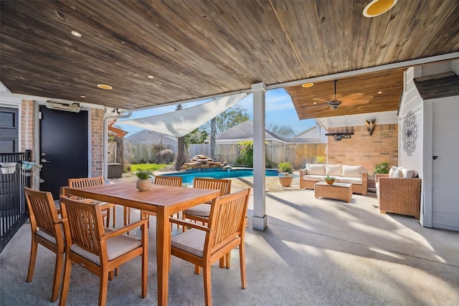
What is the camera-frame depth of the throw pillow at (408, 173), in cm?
413.1
